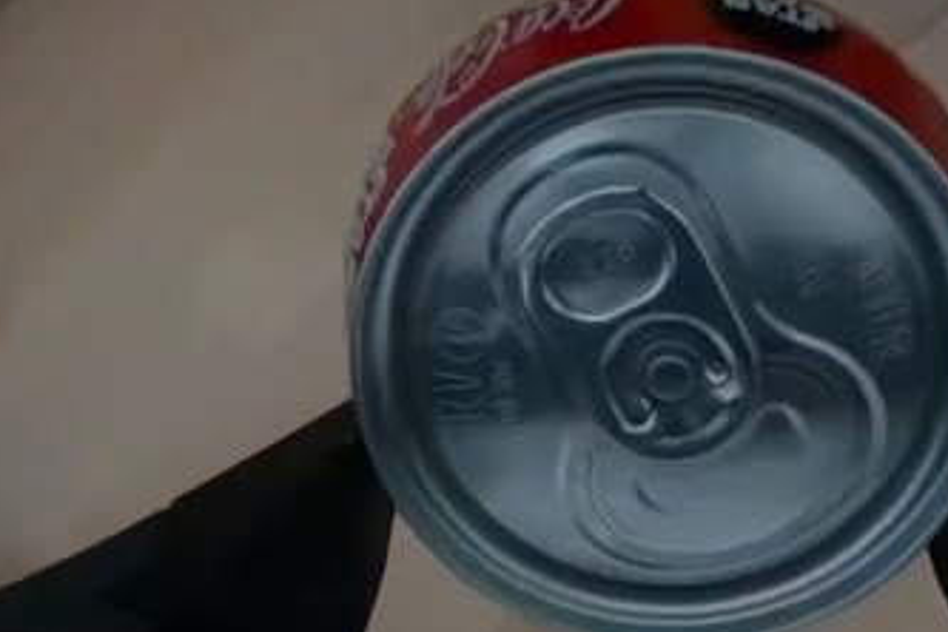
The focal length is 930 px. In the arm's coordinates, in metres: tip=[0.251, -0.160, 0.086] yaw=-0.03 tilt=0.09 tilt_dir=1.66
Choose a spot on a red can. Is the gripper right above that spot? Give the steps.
Red can: pixel (676, 308)
Where the gripper would land: (661, 441)
Gap right in the image ≈ -0.002 m
Gap up in the image ≈ 0.025 m
Image right, in the arm's axes = (cos(yaw), sin(yaw)) = (cos(-0.03), sin(-0.03)) = (1.000, -0.030)
Image up, in the arm's axes = (-sin(yaw), cos(yaw)) = (0.030, 1.000)
Move = gap right · image right + gap up · image up = -0.002 · (1.000, -0.030) + 0.025 · (0.030, 1.000) = (-0.001, 0.025) m
New position = tip + move = (0.251, -0.160) + (-0.001, 0.025) = (0.250, -0.135) m
Length of the move = √((-0.001)² + 0.025²) = 0.025 m
Lined up (within 0.02 m)? 0.025 ≥ 0.02, so no
